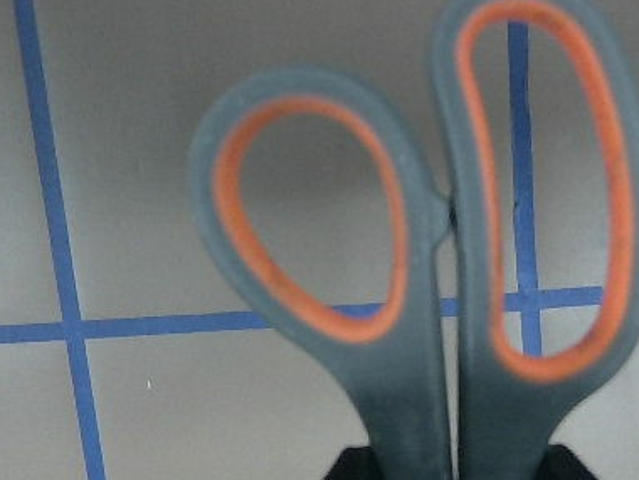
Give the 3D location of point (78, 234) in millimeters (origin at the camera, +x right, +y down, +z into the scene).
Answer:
(-124, -2, 416)

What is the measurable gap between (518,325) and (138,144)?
0.21 m

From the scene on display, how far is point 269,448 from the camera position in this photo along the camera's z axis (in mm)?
404

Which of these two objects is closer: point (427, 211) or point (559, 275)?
point (427, 211)

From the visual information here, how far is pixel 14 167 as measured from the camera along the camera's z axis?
418 millimetres

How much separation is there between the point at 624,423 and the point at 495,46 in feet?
0.67

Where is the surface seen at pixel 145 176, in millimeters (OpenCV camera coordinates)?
(-88, -32, 409)

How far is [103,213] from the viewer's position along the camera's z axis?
16.24 inches

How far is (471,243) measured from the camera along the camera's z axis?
0.423 ft

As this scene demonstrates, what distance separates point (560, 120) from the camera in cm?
38.4

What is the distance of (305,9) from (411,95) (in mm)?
67

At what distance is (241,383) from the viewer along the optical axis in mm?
405

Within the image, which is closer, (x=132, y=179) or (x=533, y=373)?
(x=533, y=373)

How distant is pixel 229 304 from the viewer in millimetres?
407

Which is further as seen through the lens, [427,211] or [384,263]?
[384,263]

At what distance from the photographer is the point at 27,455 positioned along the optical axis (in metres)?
0.42

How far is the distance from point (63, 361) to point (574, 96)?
0.973 ft

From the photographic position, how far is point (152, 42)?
40.6 cm

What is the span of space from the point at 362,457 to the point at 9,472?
35.2 centimetres

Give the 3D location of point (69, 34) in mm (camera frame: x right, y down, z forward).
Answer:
(-124, -102, 411)

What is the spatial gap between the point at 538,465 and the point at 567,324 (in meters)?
0.27
